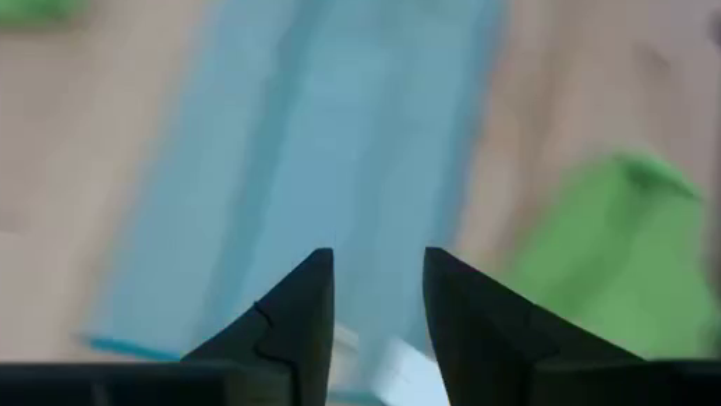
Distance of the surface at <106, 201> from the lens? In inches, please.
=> Somewhere near 9.6 in.
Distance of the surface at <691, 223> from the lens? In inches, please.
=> Somewhere near 12.1 in.
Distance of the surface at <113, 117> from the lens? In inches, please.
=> Somewhere near 9.9 in.
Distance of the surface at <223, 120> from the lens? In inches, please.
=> Somewhere near 10.6 in.
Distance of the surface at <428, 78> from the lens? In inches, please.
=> Somewhere near 12.4 in.
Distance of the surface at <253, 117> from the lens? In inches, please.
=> Somewhere near 10.8 in.
